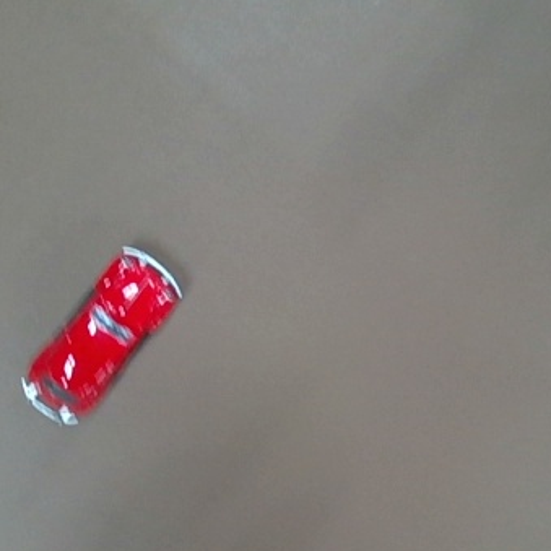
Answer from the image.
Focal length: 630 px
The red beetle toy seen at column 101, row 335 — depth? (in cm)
The red beetle toy seen at column 101, row 335 sits about 37.8 centimeters away.
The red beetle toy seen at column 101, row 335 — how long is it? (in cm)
Around 12.2 centimeters long.
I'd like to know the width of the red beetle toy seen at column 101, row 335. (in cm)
That'd be about 4.1 centimeters.
